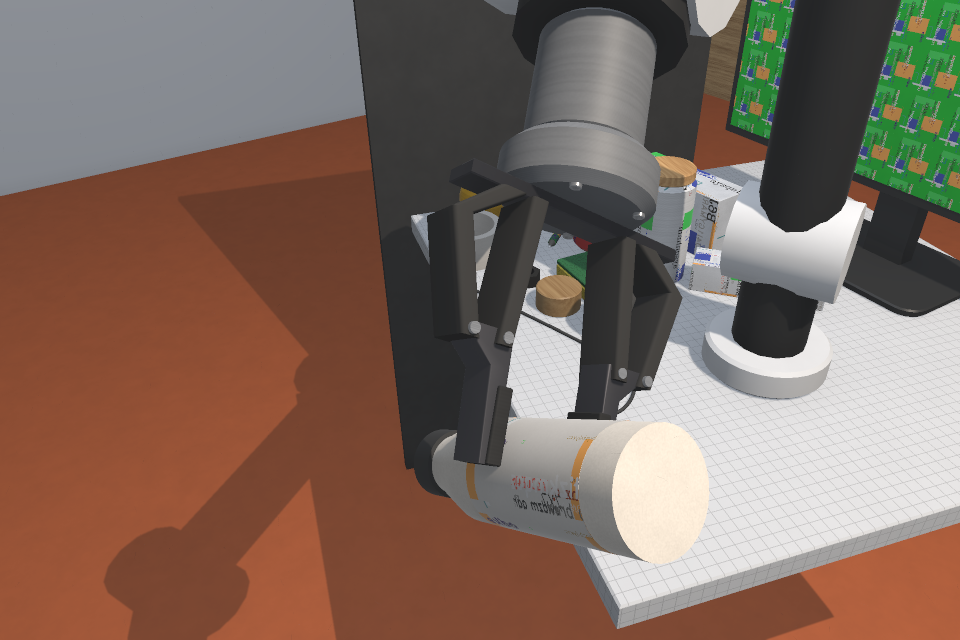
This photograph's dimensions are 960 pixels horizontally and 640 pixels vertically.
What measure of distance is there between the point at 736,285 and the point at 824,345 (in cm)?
16.0

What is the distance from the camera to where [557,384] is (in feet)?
2.625

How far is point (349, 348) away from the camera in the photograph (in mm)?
2258

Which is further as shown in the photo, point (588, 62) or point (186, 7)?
point (186, 7)

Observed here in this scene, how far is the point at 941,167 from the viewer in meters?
0.874

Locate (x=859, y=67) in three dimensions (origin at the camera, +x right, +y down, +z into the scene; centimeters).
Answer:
(30.5, -20.3, 59.5)

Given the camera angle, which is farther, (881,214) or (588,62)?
(881,214)

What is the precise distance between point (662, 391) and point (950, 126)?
462 mm

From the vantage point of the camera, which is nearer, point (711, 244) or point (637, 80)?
point (637, 80)

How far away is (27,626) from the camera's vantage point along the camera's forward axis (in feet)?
4.913

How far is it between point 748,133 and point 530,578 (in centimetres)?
98.7

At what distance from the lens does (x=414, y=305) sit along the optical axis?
1579 mm

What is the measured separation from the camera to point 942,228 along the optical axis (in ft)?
9.210

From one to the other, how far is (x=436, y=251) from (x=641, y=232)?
2.267 ft

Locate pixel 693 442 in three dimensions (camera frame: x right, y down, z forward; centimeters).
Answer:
(6.9, 4.0, 24.0)

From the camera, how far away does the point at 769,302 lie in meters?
0.741

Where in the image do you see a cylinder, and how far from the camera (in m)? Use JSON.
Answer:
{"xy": [558, 296], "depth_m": 0.892}

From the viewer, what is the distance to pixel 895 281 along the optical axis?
938 mm
